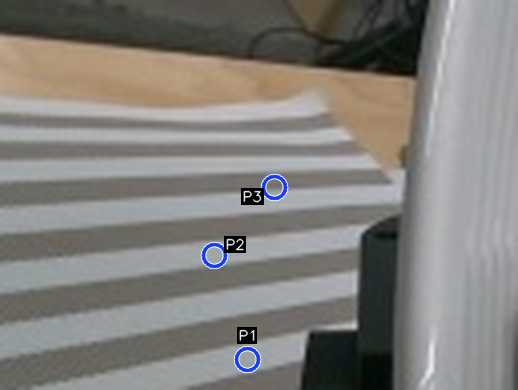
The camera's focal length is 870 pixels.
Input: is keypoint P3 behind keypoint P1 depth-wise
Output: yes
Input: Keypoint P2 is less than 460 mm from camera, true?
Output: yes
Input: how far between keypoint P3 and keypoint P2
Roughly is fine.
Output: approx. 58 mm
